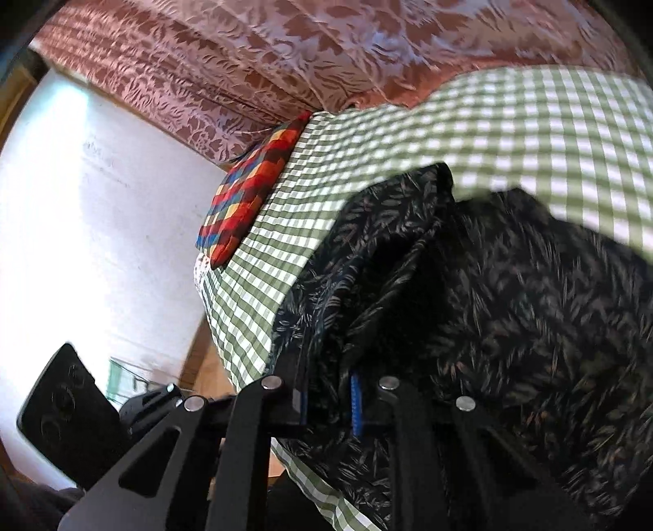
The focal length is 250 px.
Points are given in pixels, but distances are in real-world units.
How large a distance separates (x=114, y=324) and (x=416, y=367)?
196.8 centimetres

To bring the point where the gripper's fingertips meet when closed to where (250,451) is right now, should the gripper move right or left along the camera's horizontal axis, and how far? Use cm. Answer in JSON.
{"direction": "left", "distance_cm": 2.0}

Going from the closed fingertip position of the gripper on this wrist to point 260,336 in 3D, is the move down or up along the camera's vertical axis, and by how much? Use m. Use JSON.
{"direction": "down", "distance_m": 0.048}

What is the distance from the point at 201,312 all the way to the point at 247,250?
5.061 ft

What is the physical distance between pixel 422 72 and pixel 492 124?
7.65 inches

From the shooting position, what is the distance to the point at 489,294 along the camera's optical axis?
0.128 m

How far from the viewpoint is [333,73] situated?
0.361 metres

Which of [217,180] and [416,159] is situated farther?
[217,180]

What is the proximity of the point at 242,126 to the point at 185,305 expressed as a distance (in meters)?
1.451

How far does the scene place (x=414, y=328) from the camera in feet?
0.486

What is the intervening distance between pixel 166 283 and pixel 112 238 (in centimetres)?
53.0

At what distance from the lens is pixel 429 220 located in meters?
0.137

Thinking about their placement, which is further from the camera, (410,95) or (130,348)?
(130,348)

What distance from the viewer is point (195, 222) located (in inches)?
62.03

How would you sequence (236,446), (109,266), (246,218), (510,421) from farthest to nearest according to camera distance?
(109,266) → (246,218) → (510,421) → (236,446)

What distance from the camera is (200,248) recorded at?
77.3 centimetres

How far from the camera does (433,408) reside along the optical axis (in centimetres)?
6.5

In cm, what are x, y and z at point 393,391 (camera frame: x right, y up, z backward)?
(2.2, -3.8, -7.3)

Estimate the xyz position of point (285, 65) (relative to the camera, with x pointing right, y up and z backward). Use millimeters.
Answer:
(-85, 439, -389)

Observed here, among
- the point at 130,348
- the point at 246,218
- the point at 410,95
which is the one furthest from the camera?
the point at 130,348

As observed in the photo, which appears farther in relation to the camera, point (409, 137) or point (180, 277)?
point (180, 277)

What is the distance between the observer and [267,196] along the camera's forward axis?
543mm

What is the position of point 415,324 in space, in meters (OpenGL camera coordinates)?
(0.056, -0.032, -0.148)

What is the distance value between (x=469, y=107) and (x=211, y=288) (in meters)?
0.596

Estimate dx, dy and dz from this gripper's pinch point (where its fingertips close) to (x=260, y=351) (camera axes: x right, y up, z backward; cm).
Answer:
(-8.7, -6.3, -17.9)

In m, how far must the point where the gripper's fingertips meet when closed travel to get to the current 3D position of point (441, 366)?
0.069

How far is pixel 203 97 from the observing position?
0.539 meters
